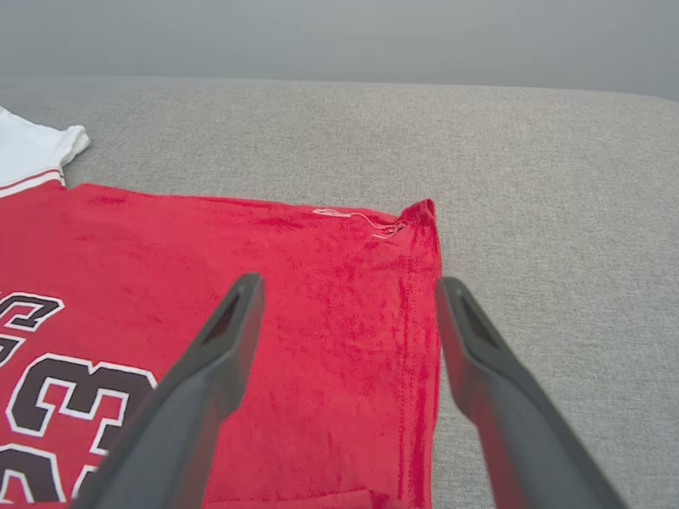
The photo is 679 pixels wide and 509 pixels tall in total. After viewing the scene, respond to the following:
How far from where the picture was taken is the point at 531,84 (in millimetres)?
543

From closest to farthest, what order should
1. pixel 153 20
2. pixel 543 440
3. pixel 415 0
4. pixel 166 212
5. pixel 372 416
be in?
pixel 543 440, pixel 372 416, pixel 166 212, pixel 415 0, pixel 153 20

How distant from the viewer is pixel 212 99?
0.367m

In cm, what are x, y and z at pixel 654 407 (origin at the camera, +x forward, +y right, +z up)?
(21.5, 15.7, -7.6)

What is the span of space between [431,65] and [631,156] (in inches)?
11.60

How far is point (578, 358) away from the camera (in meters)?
0.229

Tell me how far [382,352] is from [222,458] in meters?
0.091

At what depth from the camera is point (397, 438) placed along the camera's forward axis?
7.99 inches

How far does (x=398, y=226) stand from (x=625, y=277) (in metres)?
0.138

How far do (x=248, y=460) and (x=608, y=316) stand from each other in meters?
0.206

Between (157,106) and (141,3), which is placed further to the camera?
(141,3)

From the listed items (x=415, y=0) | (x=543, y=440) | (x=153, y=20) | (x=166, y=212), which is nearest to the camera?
(x=543, y=440)

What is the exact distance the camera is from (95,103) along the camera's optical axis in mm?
368

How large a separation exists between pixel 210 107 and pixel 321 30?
25.2 cm

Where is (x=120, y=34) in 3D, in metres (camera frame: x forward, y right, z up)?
(0.586, -0.306, 0.308)

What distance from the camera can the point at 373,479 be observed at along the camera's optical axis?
0.193 metres

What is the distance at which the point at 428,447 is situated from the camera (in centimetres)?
20.1

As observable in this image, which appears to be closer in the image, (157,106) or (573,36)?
(157,106)

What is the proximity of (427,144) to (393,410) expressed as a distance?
207 millimetres

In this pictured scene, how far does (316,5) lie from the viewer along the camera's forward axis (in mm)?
512

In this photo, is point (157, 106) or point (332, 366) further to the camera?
point (157, 106)

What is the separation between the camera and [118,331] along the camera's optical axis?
231 millimetres

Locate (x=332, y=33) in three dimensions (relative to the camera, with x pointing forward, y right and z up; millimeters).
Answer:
(537, -9, 278)
